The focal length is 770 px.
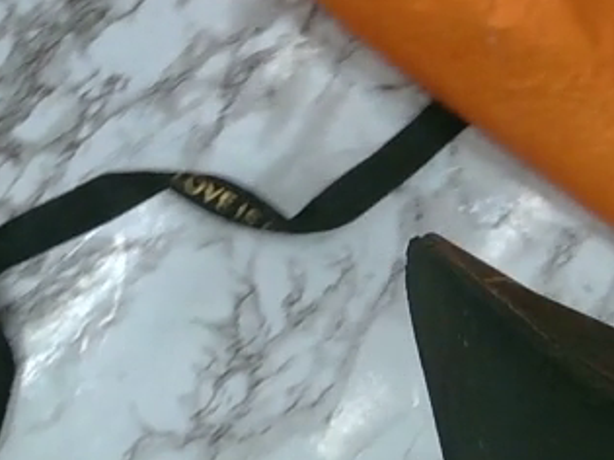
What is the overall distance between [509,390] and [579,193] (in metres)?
0.335

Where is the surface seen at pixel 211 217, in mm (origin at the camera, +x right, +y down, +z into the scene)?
(-52, -7, 413)

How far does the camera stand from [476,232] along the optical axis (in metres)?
0.431

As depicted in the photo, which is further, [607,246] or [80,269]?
[607,246]

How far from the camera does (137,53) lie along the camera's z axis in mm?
407

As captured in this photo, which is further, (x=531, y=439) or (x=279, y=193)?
(x=279, y=193)

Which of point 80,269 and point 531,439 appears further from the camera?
point 80,269

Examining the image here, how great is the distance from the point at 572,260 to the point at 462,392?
1.104 feet

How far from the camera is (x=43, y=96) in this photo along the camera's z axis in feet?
1.318

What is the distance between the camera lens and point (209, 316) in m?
0.414

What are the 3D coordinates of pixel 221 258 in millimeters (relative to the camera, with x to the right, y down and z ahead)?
(-47, 15, 414)

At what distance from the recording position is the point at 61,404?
1.329 ft

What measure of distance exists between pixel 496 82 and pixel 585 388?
32.3cm

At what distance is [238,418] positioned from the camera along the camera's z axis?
41.7 centimetres

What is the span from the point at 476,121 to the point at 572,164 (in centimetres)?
5.2

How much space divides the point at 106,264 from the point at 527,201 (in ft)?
0.763

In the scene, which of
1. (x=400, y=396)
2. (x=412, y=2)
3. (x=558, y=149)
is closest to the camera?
(x=412, y=2)

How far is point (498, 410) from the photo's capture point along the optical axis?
0.357ft

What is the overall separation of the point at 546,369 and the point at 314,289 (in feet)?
1.082

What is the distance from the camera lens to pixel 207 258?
41.3 cm

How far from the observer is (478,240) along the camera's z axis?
0.431 meters

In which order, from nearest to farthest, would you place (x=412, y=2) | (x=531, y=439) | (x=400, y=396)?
1. (x=531, y=439)
2. (x=412, y=2)
3. (x=400, y=396)

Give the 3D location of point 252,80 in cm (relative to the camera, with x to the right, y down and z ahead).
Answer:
(-3.0, -8.2, 41.5)
